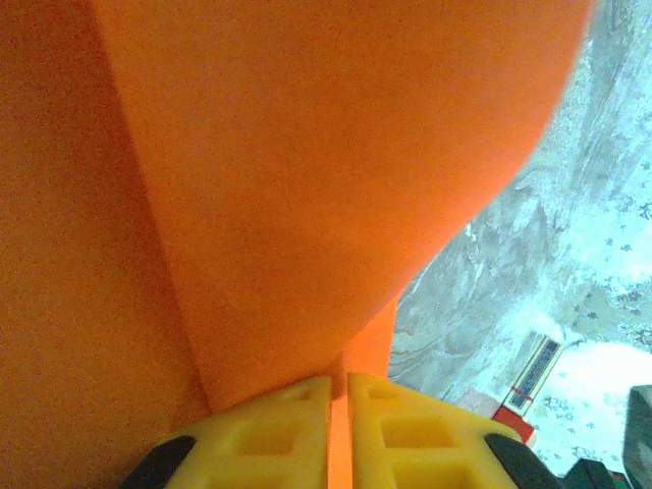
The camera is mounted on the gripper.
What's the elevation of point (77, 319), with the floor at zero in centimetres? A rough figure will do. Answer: ~0 cm
